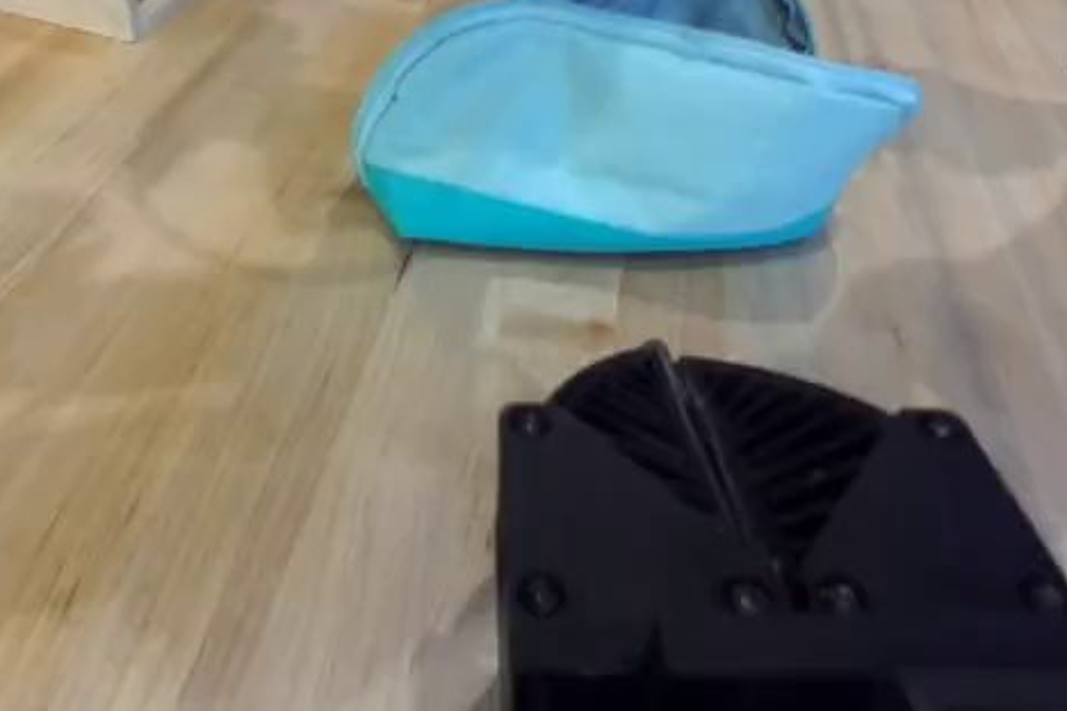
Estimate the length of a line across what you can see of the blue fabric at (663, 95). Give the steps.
True size ≈ 21.8 cm
Edges: (368, 95), (919, 95)
Apparent size = 919 − 368 = 551 px
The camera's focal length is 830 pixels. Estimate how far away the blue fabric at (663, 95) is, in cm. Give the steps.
Distance = focal length × true size ÷ apparent size = 830 × 21.8 ÷ 551 = 32.8 cm
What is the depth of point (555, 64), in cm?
32.6
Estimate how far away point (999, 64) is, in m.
0.625
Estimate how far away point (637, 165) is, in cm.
34.2
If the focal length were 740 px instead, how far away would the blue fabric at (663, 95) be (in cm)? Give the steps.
Distance = focal length × true size ÷ apparent size = 740 × 21.8 ÷ 551 = 29.3 cm
